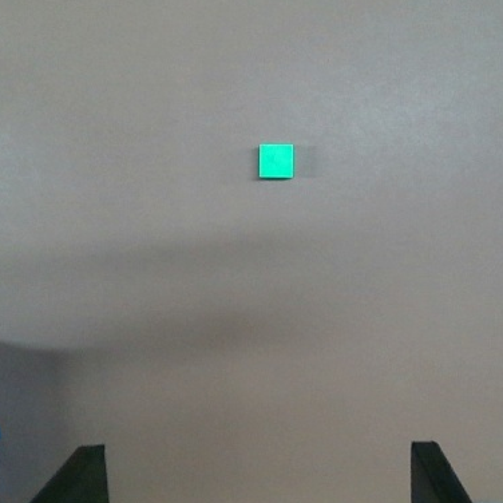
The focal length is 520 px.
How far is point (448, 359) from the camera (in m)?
0.614
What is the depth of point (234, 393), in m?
0.630
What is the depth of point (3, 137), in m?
0.578
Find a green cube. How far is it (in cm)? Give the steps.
Pixel: (277, 155)
Endpoints: (260, 161), (293, 161)
Apparent size = 293 - 260 = 33 px
Physical size ≈ 3.6 cm
Distance = focal length * physical size / apparent size = 520 * 3.6 / 33 = 56.7 cm
